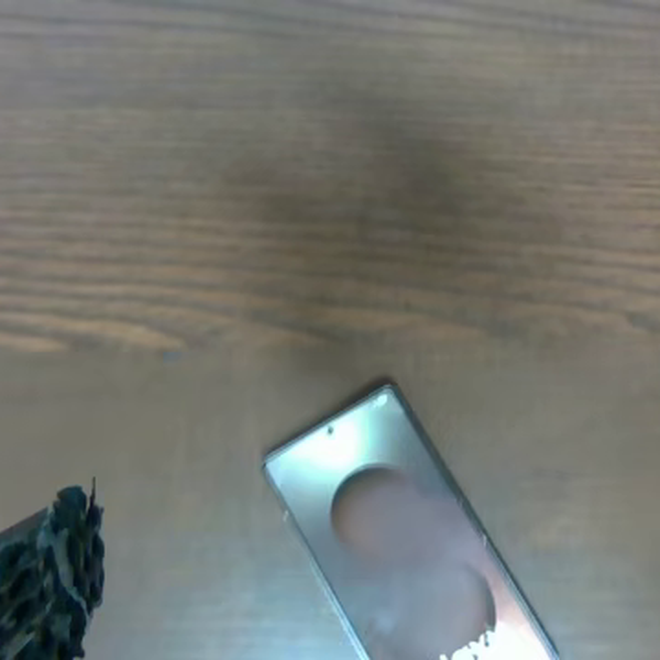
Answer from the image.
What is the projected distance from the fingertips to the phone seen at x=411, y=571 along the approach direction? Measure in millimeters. 134 mm.
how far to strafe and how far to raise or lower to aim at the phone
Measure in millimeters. Right 5 mm, then down 156 mm.
